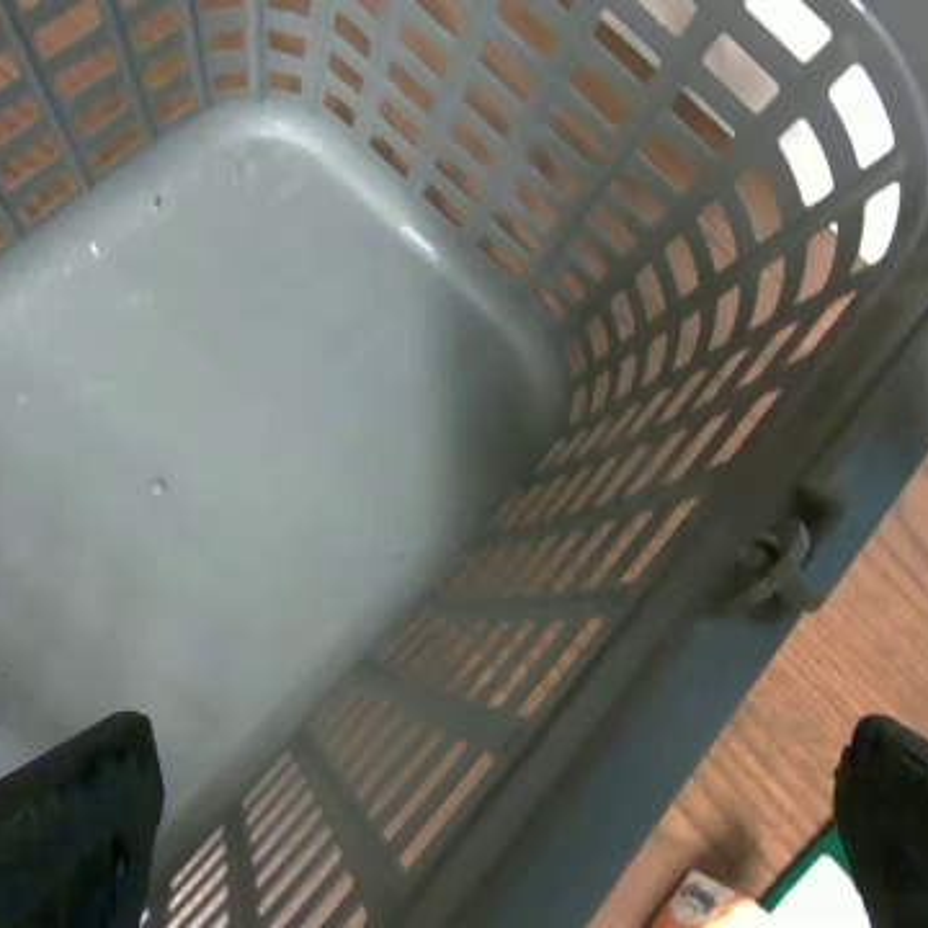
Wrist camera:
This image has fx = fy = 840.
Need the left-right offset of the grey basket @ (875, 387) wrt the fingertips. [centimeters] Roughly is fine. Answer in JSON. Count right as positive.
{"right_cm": 7}
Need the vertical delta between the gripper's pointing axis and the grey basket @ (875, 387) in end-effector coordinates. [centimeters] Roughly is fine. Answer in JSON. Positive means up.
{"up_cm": 2}
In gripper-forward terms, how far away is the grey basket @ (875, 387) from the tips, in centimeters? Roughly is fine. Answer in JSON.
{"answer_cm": 7}
